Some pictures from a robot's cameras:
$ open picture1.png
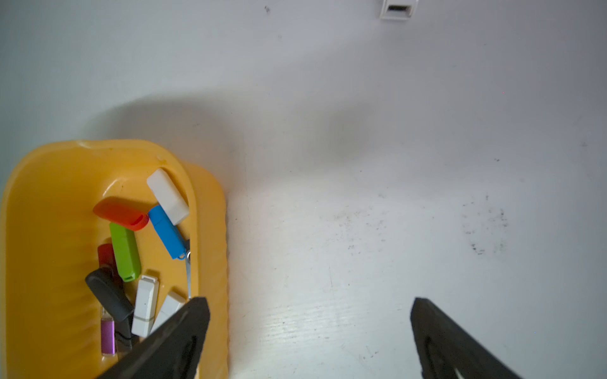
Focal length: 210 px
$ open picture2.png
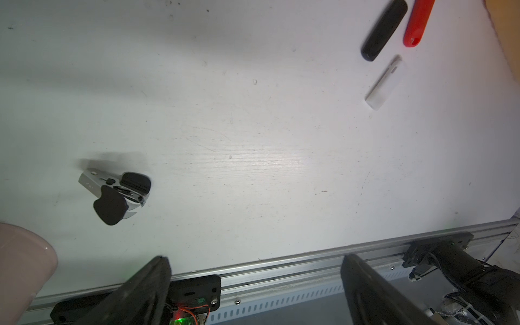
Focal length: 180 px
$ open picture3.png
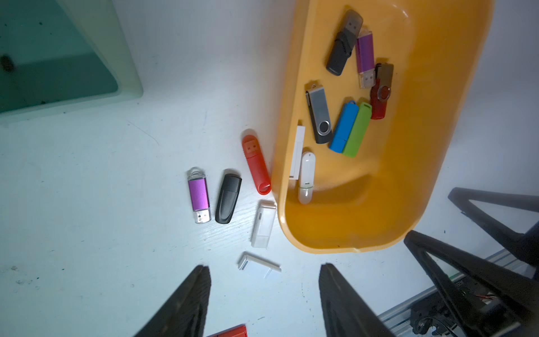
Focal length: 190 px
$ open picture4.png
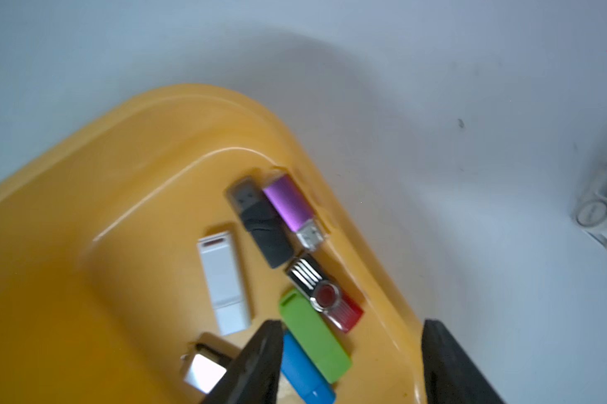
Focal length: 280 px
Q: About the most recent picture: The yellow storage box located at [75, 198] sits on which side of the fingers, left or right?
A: left
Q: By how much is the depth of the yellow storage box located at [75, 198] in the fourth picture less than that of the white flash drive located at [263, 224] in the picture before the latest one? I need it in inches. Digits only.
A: 2.9
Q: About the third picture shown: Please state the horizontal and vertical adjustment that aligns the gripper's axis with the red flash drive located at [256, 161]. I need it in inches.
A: left: 0.5; up: 0.1
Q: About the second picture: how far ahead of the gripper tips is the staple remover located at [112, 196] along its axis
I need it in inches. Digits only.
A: 2.3
